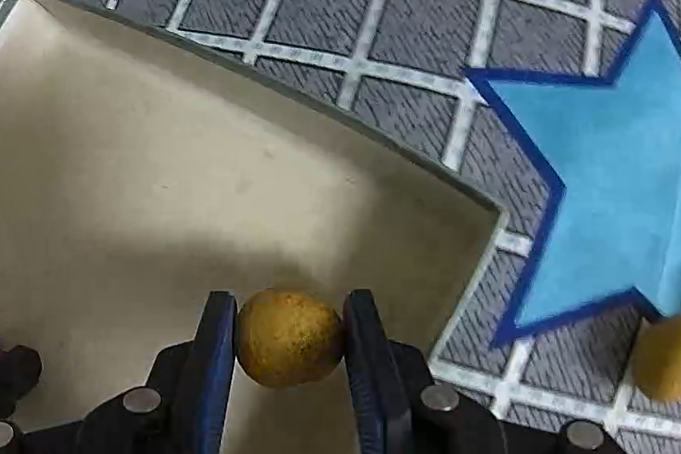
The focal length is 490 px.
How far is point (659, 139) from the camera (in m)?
0.127
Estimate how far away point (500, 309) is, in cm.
13.3
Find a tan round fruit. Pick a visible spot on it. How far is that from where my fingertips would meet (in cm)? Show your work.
Where the fingertips would meet: at (291, 319), depth ≈ 12.9 cm
Tan round fruit: at (288, 332), depth ≈ 10.7 cm
Ahead = object depth − fingertip depth = 10.7 − 12.9 = -2.2 cm
Right of the fingertips ≈ -0.1 cm
Down from the fingertips ≈ -0.3 cm
Straight-line distance = √(ahead² + right² + down²) = √((-2.2)² + (-0.1)² + (-0.3)²) = 2.2 cm
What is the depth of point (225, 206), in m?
0.163
